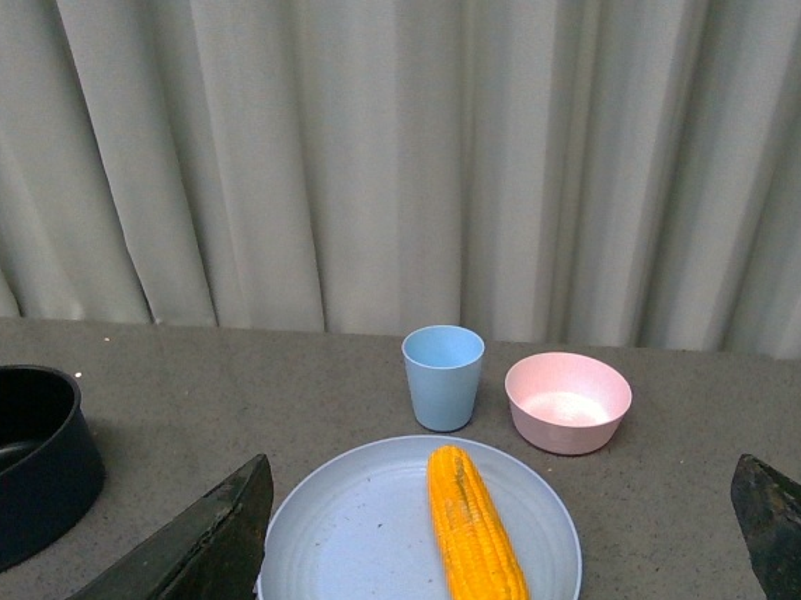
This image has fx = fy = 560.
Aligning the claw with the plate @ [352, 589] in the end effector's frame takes 7.4 centimeters left and 27.9 centimeters down.
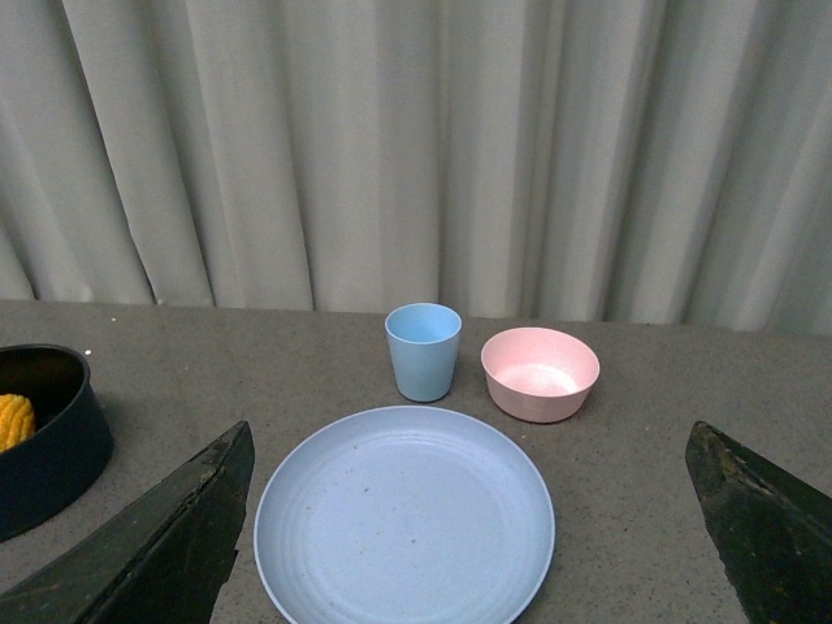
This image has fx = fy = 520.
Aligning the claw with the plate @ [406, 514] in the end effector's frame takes 1.7 centimeters left and 27.7 centimeters down.
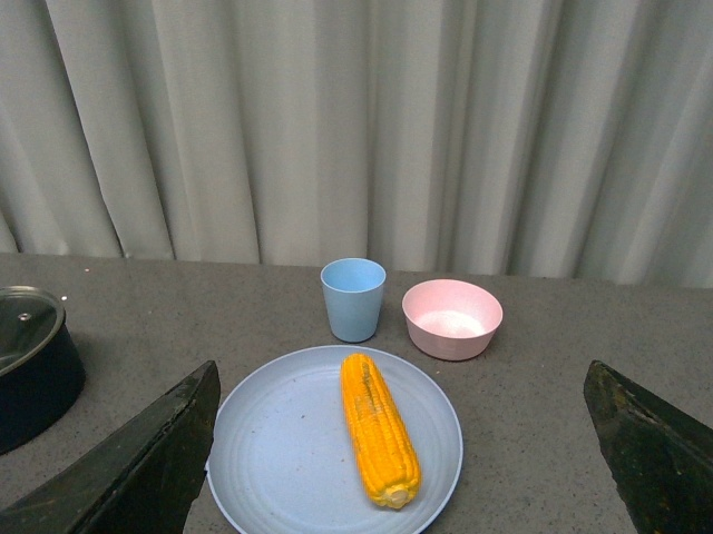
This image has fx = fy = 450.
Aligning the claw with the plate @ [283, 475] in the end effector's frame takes 7.3 centimeters left and 28.0 centimeters down.
